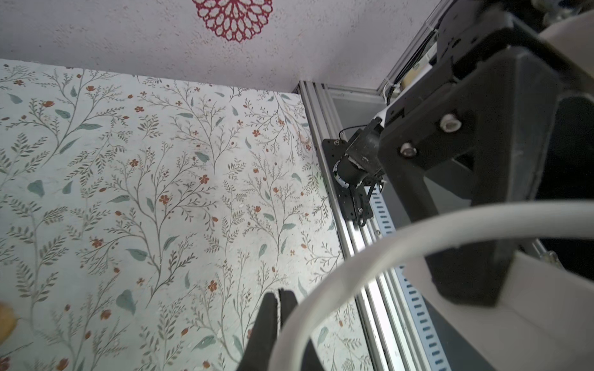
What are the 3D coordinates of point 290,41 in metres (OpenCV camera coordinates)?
(-0.018, -0.340, 0.532)

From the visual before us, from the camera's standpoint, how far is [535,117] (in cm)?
7.5

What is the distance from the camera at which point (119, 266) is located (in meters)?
0.30

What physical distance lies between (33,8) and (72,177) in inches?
13.92

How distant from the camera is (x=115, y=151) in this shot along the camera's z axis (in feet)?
1.21

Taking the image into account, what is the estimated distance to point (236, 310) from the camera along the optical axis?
12.58 inches

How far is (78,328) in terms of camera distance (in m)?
0.26

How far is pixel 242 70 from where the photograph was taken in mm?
568

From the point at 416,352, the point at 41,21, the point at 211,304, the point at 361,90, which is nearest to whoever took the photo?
the point at 416,352

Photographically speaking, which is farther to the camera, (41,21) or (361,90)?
(361,90)

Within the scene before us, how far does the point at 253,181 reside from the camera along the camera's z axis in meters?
0.42

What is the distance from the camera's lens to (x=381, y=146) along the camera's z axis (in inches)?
4.80

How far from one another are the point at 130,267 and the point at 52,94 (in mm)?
363

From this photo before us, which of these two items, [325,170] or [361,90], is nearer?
[325,170]

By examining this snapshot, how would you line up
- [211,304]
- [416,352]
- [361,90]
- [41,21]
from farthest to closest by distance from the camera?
[361,90]
[41,21]
[211,304]
[416,352]

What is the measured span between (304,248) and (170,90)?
0.43 m

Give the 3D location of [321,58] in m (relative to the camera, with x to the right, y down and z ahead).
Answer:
(0.065, -0.326, 0.587)

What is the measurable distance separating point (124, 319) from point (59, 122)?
34.8 centimetres

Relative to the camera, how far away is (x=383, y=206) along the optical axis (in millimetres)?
491

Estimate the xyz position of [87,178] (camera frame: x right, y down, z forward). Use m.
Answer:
(-0.348, -0.010, 0.336)

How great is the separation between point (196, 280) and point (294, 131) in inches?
13.91

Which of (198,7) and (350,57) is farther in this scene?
(350,57)

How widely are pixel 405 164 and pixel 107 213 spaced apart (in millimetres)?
416
